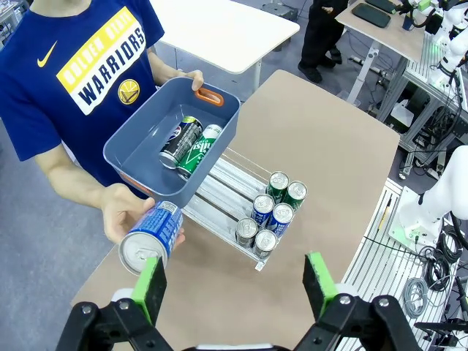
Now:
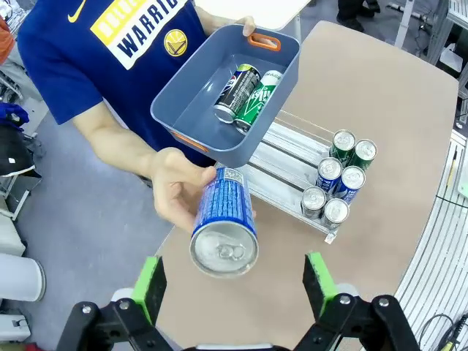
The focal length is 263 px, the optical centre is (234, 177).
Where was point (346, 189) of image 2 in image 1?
[276, 223]
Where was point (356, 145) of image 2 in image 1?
[289, 185]
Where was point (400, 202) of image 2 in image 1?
[328, 239]
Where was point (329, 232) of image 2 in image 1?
[259, 260]
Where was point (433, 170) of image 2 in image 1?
[363, 213]
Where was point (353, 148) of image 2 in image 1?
[286, 188]
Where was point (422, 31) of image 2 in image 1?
[379, 85]
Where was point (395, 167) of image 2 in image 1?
[326, 209]
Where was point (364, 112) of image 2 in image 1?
[303, 157]
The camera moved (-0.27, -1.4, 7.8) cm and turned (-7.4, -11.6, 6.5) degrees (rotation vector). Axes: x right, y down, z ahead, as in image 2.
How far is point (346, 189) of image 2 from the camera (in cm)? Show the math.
In image 1: (276, 223)
Lens distortion: too large to triangulate
Depth by eye ≈ 52.1 cm
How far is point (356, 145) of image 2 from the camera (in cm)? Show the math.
In image 1: (289, 185)
Lens distortion: too large to triangulate
Depth by eye ≈ 53.3 cm
